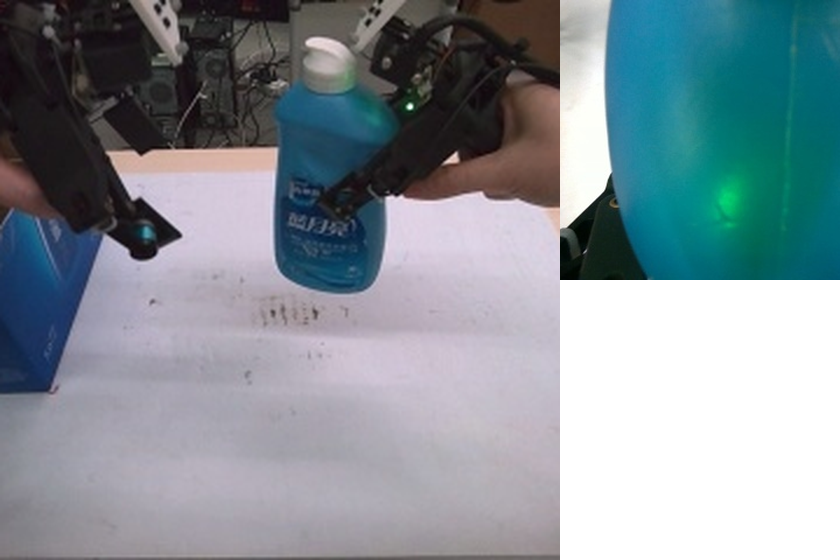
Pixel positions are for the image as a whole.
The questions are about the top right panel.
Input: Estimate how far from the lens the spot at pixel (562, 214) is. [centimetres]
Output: 29.9 centimetres
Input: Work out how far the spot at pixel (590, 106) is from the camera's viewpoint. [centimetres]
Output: 34.9 centimetres
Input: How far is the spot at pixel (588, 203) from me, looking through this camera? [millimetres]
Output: 300 millimetres
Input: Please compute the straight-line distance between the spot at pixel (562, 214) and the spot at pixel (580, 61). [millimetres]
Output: 213 millimetres
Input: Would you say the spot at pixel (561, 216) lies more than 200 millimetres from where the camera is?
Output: yes
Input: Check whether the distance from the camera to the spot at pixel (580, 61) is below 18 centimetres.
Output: no
